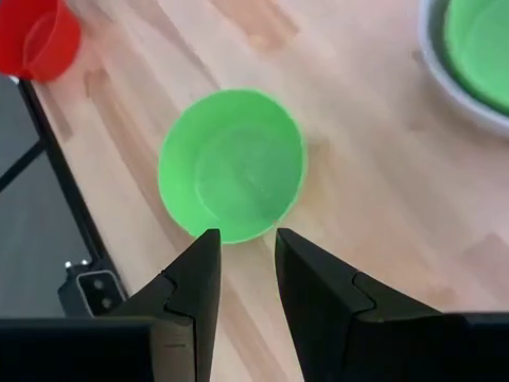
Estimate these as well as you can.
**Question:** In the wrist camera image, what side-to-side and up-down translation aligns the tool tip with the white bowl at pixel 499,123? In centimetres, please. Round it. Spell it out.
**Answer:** Thirteen centimetres right and two centimetres up

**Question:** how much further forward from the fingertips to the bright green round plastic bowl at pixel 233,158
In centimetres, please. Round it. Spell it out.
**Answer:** Twenty centimetres

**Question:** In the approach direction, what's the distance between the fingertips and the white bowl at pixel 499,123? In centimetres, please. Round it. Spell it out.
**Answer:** Eight centimetres

